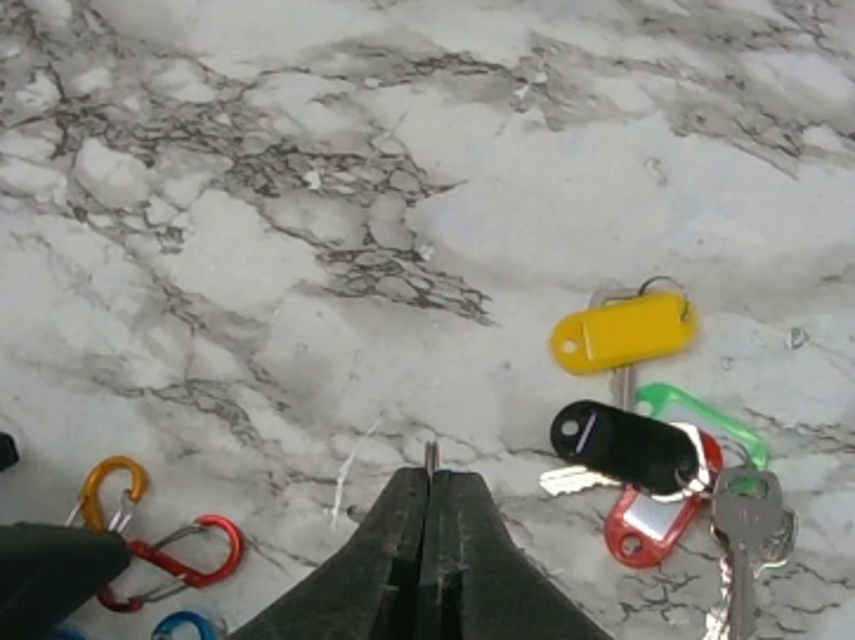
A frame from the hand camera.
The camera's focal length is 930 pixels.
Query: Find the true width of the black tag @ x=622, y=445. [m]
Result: 0.02
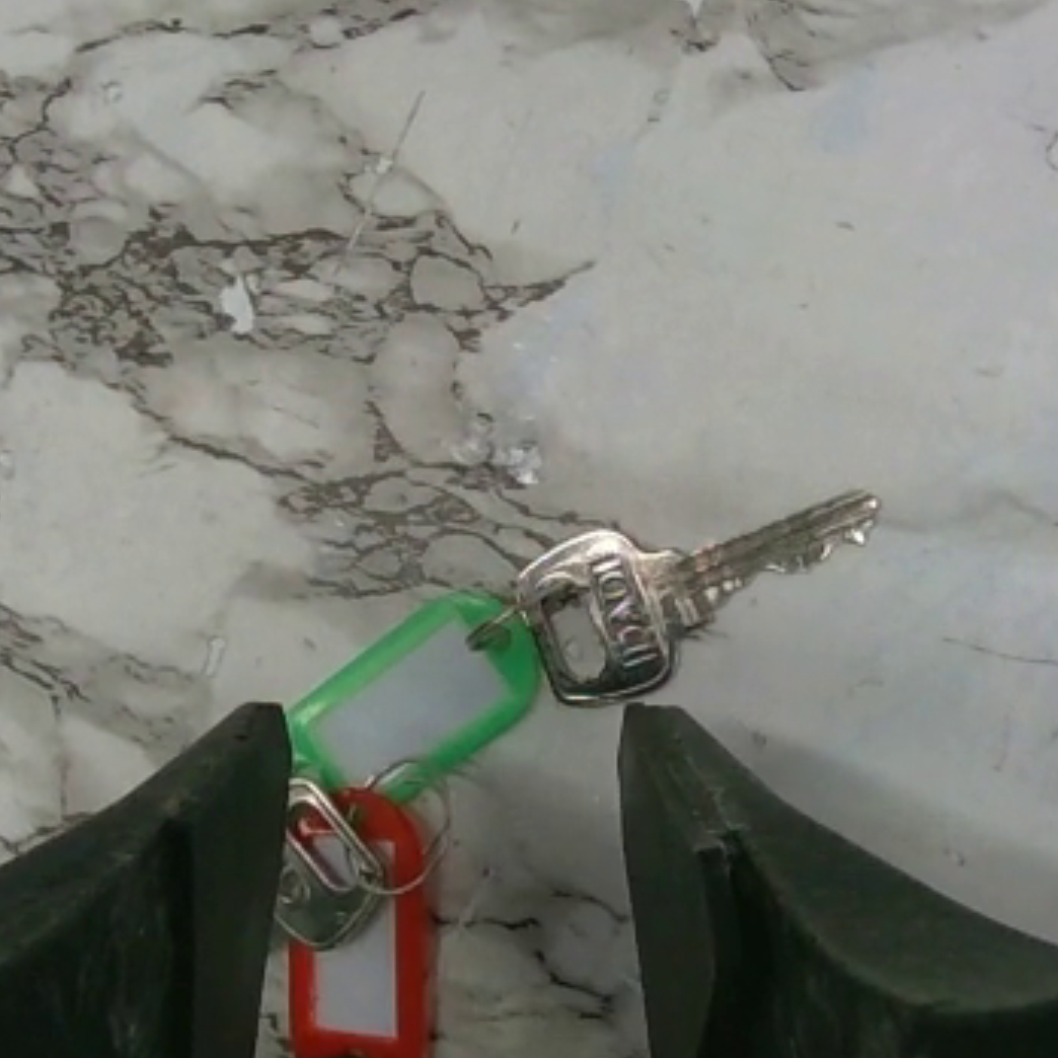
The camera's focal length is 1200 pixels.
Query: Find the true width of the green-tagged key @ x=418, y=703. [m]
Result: 0.02
